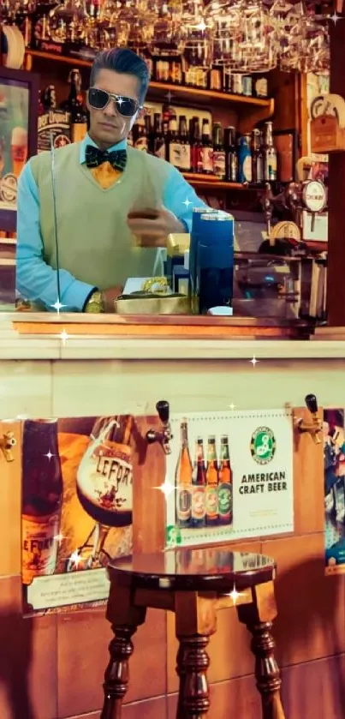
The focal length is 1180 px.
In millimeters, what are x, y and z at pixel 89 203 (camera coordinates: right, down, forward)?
(-259, -486, 3691)

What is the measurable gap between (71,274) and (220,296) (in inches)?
28.2

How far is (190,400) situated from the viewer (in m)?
2.70

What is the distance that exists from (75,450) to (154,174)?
156cm

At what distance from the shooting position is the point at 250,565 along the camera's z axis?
2.13 m

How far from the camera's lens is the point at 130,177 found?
378cm

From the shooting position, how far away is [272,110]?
6.14 metres

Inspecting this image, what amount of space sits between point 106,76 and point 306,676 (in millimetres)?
1964

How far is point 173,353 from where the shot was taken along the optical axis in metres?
2.65

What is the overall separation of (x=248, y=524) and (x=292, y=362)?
41 centimetres

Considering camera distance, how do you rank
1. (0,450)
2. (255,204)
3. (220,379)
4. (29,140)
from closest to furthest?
(0,450), (220,379), (29,140), (255,204)

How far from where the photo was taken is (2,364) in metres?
2.38

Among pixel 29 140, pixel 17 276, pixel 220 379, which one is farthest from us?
pixel 29 140

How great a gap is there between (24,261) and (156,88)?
248 centimetres

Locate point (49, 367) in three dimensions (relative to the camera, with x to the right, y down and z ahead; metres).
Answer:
(-0.26, 0.02, 2.45)

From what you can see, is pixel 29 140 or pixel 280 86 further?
pixel 280 86

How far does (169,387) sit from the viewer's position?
266 centimetres

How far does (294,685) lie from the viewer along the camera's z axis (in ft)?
9.43

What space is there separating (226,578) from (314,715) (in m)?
1.04

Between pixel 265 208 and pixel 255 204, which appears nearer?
pixel 265 208

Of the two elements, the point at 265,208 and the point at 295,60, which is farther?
the point at 295,60

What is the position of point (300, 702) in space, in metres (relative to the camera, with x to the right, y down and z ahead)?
(0.31, 0.84, 2.89)

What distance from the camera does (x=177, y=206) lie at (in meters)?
3.74
